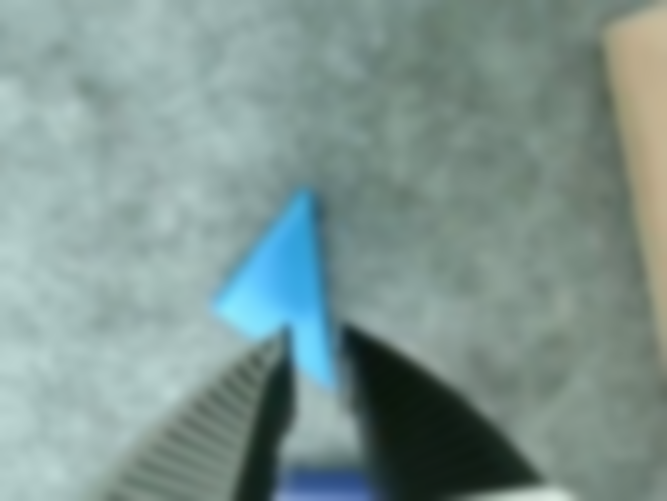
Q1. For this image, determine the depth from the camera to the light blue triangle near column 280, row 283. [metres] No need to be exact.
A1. 0.13 m

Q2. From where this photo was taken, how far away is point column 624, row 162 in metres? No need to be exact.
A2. 0.13 m

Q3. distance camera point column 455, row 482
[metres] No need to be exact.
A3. 0.08 m

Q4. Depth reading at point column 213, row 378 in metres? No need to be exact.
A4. 0.11 m

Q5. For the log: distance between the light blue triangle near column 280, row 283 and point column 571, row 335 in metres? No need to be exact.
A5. 0.07 m

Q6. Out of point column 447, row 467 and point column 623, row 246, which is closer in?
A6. Point column 447, row 467

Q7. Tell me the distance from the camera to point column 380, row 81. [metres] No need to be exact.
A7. 0.12 m

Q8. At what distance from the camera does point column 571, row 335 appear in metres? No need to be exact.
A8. 0.15 m

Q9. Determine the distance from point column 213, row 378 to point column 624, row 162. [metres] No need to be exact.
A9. 0.10 m

